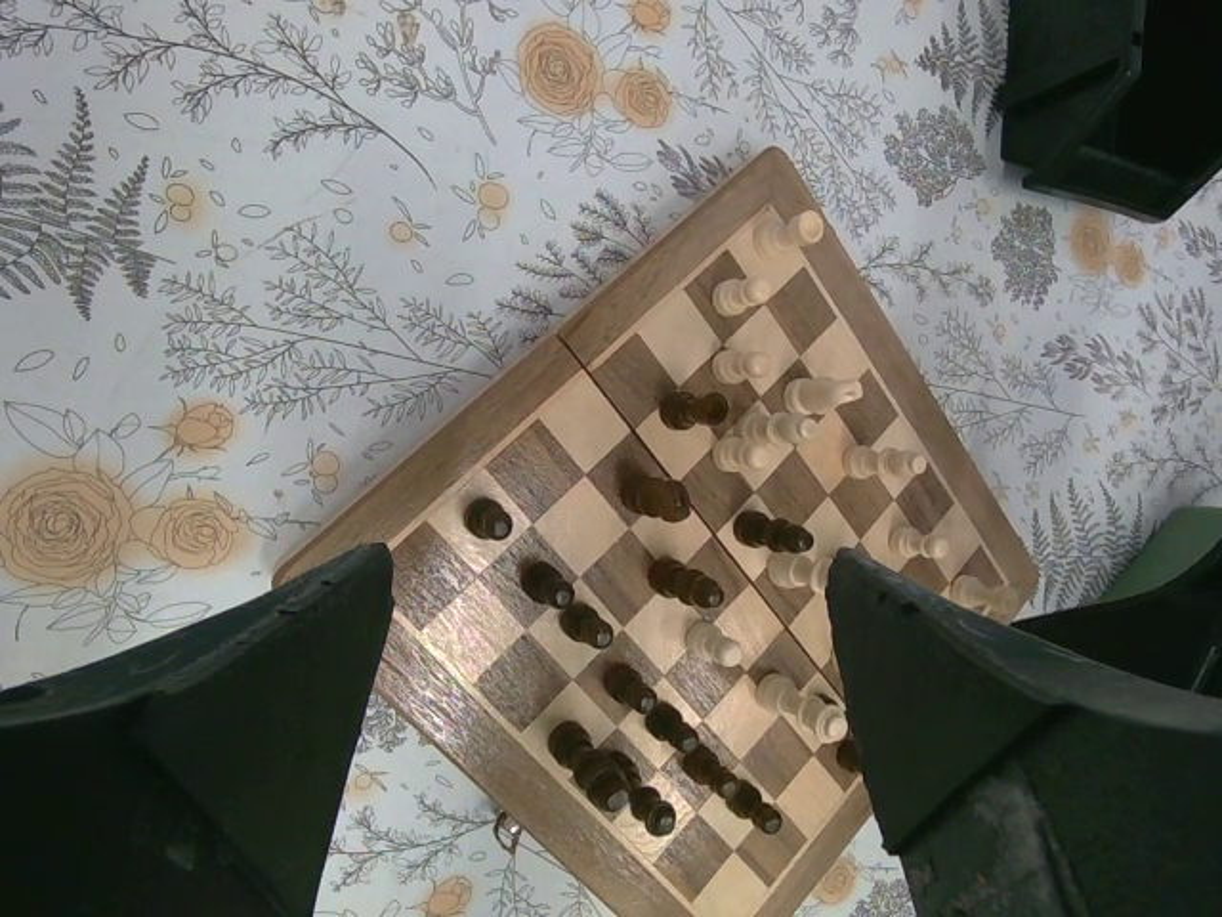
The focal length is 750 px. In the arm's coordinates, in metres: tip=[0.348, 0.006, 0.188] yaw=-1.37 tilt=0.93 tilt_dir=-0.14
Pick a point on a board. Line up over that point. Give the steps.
Board: at (482, 669)
Going straight down, the gripper lands at: (449, 513)
Gap right in the picture ≈ 0.014 m
Gap up in the picture ≈ -0.062 m
Picture right, in the arm's axes = (cos(yaw), sin(yaw)) = (cos(-1.37), sin(-1.37)) = (0.199, -0.980)
Picture up, in the arm's axes = (-sin(yaw), cos(yaw)) = (0.980, 0.199)
Move = gap right · picture right + gap up · picture up = 0.014 · (0.199, -0.980) + (-0.062) · (0.980, 0.199) = (-0.058, -0.026) m
Goal = tip + move = (0.348, 0.006) + (-0.058, -0.026) = (0.290, -0.020) m
Distance to move = √((-0.058)² + (-0.026)²) = 0.064 m
Lined up already (within 0.02 m)? 0.064 ≥ 0.02, so no
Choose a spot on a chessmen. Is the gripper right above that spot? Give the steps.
Chessmen: at (673, 581)
Going straight down, the gripper lands at: (449, 513)
Gap right in the picture ≈ 0.089 m
Gap up in the picture ≈ -0.028 m
Picture right, in the arm's axes = (cos(yaw), sin(yaw)) = (cos(-1.37), sin(-1.37)) = (0.199, -0.980)
Picture up, in the arm's axes = (-sin(yaw), cos(yaw)) = (0.980, 0.199)
Move = gap right · picture right + gap up · picture up = 0.089 · (0.199, -0.980) + (-0.028) · (0.980, 0.199) = (-0.010, -0.093) m
Goal = tip + move = (0.348, 0.006) + (-0.010, -0.093) = (0.338, -0.087) m
Distance to move = √((-0.010)² + (-0.093)²) = 0.094 m
Lined up (within 0.02 m)? 0.094 ≥ 0.02, so no
